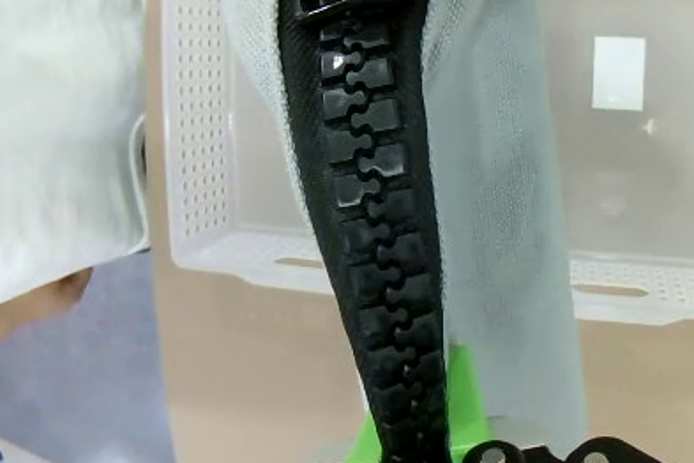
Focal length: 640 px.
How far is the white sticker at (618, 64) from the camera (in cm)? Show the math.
Real size ≈ 5.0 cm
Edge pixels: (617, 108), (620, 37)
Size in pixels = √((620 − 617)² + (108 − 37)²) = 71 px
Distance from the camera = focal length × real size / size in pixels = 640 × 5.0 / 71 = 45.1 cm
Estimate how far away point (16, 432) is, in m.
2.104
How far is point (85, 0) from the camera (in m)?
0.529
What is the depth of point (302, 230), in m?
0.513
